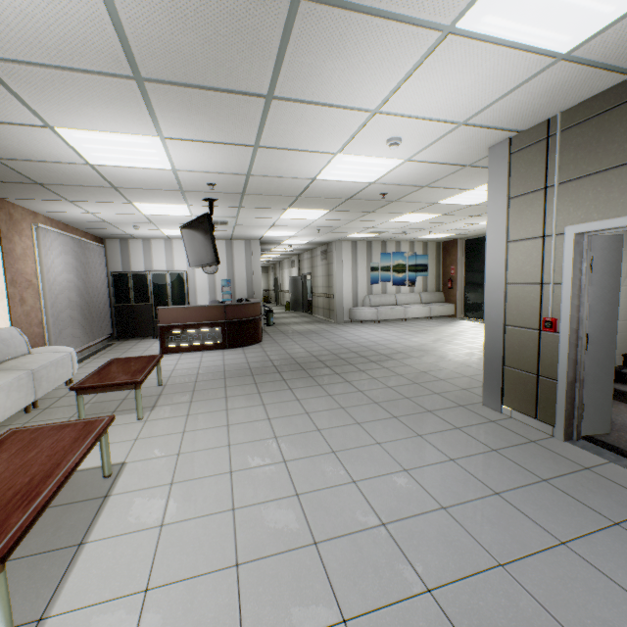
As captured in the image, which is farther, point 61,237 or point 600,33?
point 61,237

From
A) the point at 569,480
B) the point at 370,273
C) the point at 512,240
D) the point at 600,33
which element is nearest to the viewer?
the point at 600,33

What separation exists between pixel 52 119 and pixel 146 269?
830 cm

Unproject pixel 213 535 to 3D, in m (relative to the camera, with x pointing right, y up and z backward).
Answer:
(-0.69, -1.52, -2.15)

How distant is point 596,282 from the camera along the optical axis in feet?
10.3

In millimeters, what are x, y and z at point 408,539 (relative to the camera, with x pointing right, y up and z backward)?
(624, -1490, -2068)

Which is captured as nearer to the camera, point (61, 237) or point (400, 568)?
point (400, 568)

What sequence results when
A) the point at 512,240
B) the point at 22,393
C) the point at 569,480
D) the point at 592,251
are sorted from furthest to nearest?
the point at 22,393, the point at 512,240, the point at 592,251, the point at 569,480

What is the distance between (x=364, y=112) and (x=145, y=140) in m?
2.36

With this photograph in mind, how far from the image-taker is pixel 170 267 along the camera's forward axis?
10.8m

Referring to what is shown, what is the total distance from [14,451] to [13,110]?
287cm

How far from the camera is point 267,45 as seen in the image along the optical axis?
6.88 feet

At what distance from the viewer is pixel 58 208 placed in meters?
6.12

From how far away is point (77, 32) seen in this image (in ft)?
6.39

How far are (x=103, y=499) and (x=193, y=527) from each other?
922 mm

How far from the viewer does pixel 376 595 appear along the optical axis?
1.71 meters

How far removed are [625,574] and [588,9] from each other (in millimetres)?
3320

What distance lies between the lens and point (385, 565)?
1.88m

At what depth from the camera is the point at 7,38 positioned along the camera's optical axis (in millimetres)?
1976

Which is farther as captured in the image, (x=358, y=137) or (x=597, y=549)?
(x=358, y=137)

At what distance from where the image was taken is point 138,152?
3699 mm

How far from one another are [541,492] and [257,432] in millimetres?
2703

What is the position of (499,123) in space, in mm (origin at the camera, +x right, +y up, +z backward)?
(1940, 1981, -3275)
